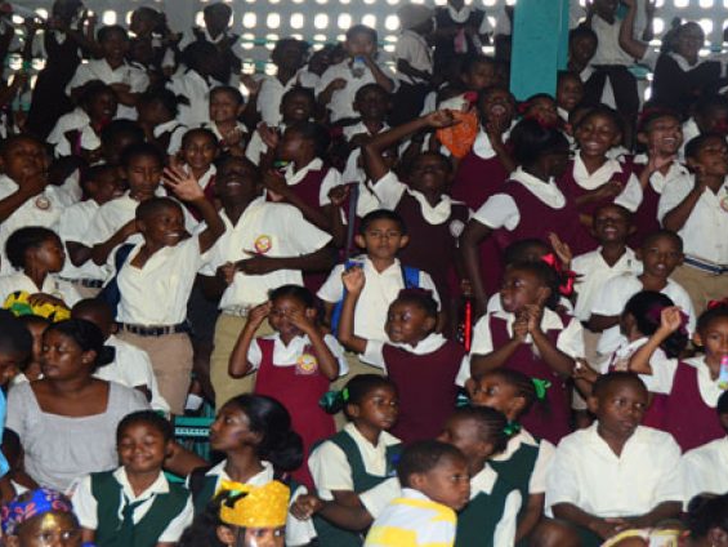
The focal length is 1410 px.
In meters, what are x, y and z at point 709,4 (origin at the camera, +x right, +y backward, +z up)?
(3.17, -12.92, 2.47)

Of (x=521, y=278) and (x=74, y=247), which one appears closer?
(x=521, y=278)

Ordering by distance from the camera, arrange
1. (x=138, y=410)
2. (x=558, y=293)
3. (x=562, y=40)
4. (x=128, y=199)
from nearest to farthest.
(x=138, y=410) → (x=558, y=293) → (x=128, y=199) → (x=562, y=40)

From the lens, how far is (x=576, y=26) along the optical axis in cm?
1170

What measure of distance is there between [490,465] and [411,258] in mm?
2217

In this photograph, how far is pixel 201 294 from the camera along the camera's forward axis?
808 centimetres

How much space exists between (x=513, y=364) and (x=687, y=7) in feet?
23.5

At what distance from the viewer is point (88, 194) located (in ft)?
29.2

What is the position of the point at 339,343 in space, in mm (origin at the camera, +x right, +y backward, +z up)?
(-120, -6929, -344)

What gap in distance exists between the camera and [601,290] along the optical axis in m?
7.25

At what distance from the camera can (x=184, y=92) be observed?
11512 mm

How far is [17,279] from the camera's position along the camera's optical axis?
7114 millimetres

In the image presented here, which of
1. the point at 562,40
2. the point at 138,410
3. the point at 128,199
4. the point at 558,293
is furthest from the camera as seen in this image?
the point at 562,40

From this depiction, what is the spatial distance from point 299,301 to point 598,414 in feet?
5.12

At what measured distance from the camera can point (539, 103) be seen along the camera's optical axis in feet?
28.8

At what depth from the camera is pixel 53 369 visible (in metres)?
5.92

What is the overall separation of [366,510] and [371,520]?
47 mm

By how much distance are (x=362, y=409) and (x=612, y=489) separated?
43.5 inches

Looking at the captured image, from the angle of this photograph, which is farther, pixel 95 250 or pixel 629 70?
pixel 629 70

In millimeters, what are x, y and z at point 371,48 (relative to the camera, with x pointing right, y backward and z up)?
(62, -11266, 1792)

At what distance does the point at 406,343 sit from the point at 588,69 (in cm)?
526

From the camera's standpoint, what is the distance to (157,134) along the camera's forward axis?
10411 mm

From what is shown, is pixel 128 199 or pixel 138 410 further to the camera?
pixel 128 199
